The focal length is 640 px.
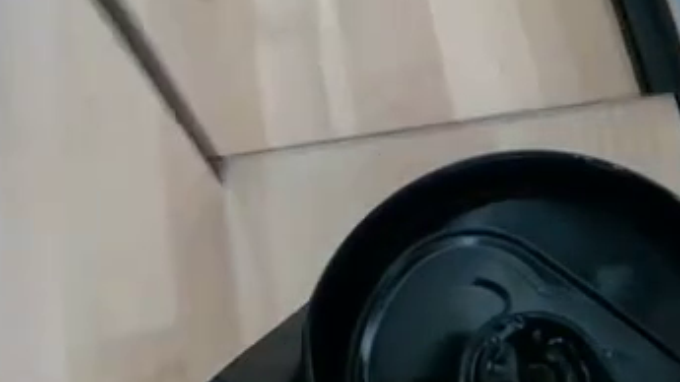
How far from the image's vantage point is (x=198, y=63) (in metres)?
0.337

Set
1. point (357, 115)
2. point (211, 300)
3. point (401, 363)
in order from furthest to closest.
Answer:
point (357, 115) > point (211, 300) > point (401, 363)

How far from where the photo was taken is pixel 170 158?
32.1 cm

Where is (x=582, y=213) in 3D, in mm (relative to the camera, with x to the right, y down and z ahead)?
(34, 3, 85)

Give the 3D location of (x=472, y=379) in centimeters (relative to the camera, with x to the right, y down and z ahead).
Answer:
(1.7, 2.4, 8.0)

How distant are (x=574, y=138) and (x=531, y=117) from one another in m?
0.021

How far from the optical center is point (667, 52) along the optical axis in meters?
0.307

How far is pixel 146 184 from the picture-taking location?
1.041ft

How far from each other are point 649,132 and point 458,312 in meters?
0.216

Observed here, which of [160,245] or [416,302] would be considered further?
[160,245]

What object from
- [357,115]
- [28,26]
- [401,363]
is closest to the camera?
[401,363]

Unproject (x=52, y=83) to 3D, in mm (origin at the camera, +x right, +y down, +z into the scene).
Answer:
(-136, -51, 339)

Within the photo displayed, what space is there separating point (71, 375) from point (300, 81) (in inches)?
6.62

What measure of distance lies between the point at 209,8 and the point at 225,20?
0.036 ft

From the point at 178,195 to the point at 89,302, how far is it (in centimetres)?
6.0

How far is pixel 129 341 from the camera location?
29.3 centimetres

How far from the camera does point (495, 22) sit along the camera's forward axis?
33.5cm

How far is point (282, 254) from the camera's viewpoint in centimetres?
25.6

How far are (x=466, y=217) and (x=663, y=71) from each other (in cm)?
26.9

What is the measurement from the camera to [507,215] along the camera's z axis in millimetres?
88

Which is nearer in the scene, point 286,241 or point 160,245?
point 286,241

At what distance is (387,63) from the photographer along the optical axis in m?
0.331

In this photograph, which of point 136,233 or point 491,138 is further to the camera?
point 136,233
